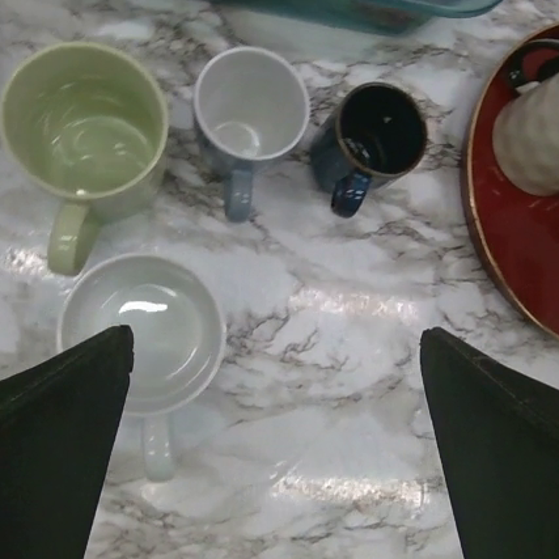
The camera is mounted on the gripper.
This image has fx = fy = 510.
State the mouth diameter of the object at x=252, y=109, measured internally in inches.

2.5 inches

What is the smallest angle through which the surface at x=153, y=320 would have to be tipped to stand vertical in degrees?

84°

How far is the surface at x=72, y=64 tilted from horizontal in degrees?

61°

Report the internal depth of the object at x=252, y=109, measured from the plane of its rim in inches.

3.4 inches

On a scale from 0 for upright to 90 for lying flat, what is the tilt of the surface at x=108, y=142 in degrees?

76°

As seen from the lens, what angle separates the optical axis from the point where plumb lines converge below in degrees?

13°

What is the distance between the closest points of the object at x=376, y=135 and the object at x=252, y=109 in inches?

0.5 inches

